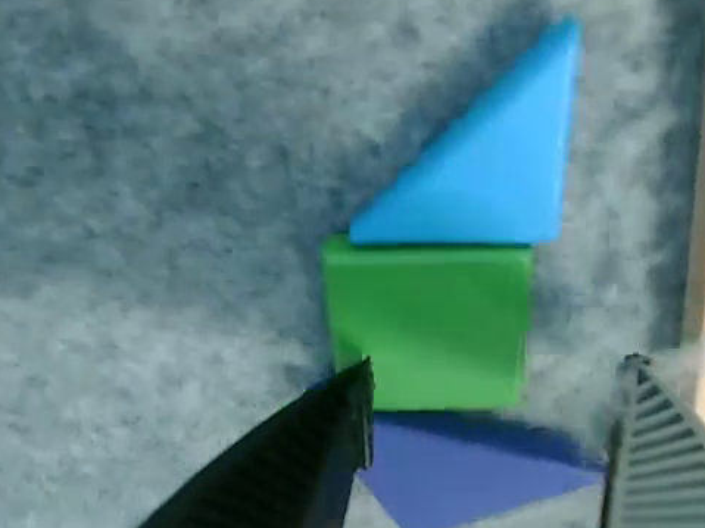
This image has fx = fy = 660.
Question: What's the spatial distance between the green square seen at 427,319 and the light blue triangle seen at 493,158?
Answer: 1.2 inches.

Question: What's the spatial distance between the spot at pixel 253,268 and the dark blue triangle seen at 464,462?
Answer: 2.3 inches.

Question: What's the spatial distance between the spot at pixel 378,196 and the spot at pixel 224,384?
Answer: 2.2 inches.

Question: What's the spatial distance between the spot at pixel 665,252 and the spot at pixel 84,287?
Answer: 4.2 inches.

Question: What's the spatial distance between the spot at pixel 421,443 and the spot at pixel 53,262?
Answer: 3.1 inches.

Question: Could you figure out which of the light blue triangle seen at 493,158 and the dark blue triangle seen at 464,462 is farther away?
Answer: The dark blue triangle.

